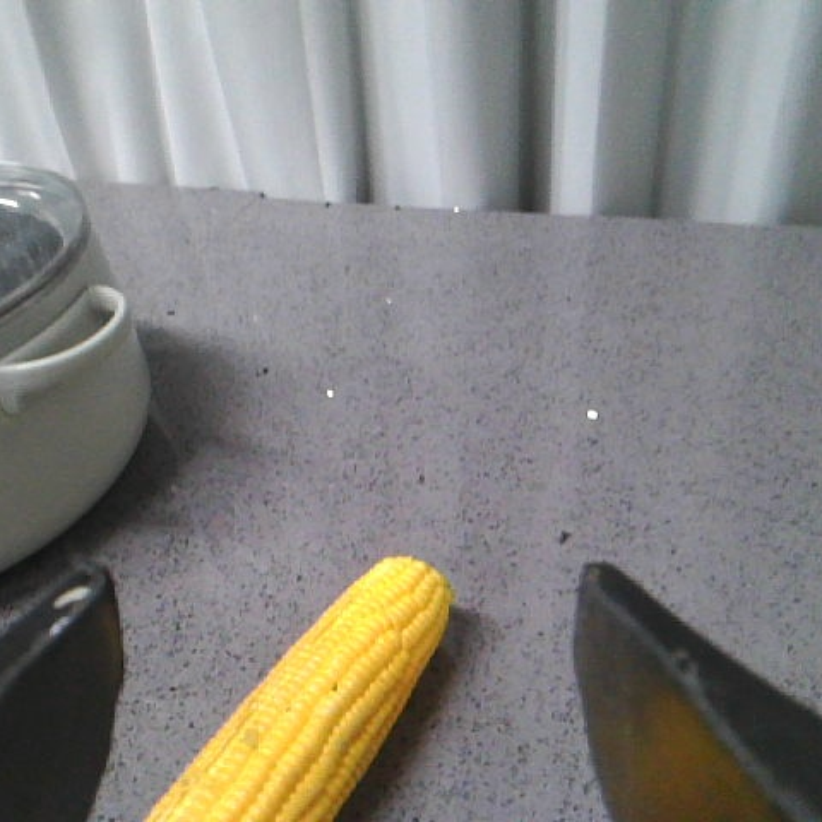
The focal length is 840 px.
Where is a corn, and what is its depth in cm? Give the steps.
Pixel: (295, 749)
Edges: (267, 675), (369, 762)
Size in the image = sqrt((369 - 267)**2 + (762 - 675)**2) = 134 px
True size ~ 4.6 cm
Distance = focal length * true size / size in the image = 840 * 4.6 / 134 = 28.8 cm
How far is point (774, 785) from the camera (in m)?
0.068
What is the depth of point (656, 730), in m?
0.091
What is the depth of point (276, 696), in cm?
29.5
